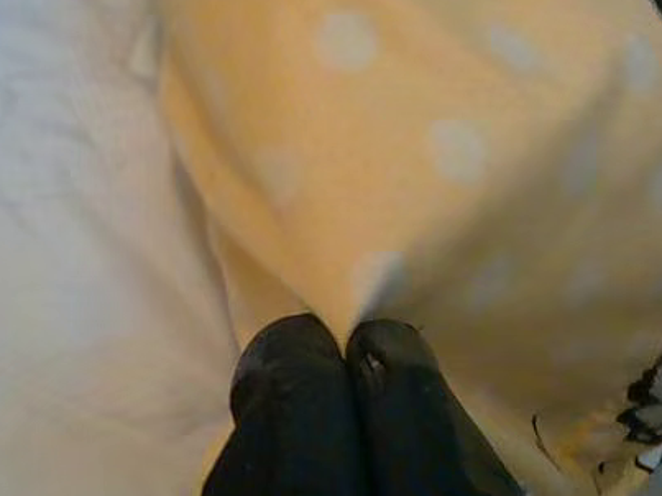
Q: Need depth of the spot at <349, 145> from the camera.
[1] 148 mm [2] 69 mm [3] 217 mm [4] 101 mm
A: 4
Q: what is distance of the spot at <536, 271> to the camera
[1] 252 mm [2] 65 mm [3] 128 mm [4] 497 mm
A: 3
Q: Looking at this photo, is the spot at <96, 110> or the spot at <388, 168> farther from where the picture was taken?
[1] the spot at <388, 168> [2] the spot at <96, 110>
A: 2
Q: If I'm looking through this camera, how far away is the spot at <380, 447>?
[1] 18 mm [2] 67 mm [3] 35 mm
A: 2
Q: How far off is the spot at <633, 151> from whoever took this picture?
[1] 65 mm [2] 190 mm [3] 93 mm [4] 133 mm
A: 4
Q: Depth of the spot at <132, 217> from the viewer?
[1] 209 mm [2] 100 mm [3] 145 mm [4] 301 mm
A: 1
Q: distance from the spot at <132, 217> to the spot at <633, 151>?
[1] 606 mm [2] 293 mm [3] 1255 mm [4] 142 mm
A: 4
